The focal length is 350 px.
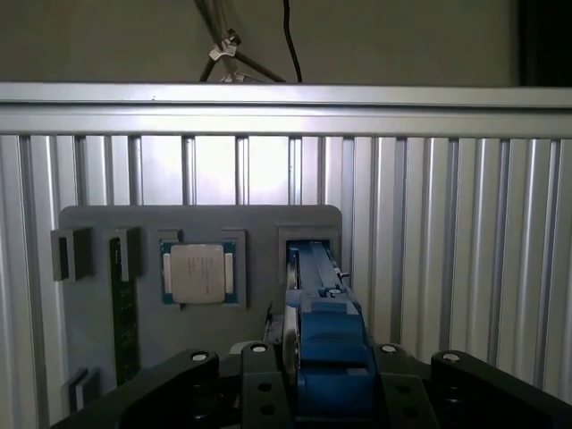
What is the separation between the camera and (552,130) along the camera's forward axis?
0.265m

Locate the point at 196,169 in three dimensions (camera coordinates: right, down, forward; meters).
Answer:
(-0.068, -0.035, 0.258)

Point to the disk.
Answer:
(326, 296)

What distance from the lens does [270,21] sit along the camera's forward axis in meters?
1.008

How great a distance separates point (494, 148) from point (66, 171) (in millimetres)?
322

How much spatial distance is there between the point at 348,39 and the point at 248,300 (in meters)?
0.983

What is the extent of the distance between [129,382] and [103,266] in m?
0.192

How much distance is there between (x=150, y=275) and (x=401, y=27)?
3.518 feet

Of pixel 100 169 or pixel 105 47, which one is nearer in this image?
pixel 100 169

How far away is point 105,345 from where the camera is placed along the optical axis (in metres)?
0.261

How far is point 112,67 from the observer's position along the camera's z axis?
1015 millimetres

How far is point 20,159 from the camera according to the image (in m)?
0.254

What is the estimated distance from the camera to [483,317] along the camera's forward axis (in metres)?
0.275

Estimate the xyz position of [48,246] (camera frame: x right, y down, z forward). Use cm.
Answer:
(-17.9, 2.2, 26.0)

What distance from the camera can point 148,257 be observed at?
0.254 m

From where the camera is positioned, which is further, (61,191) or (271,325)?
(61,191)

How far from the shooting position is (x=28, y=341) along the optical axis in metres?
0.267

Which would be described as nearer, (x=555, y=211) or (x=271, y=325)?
(x=271, y=325)
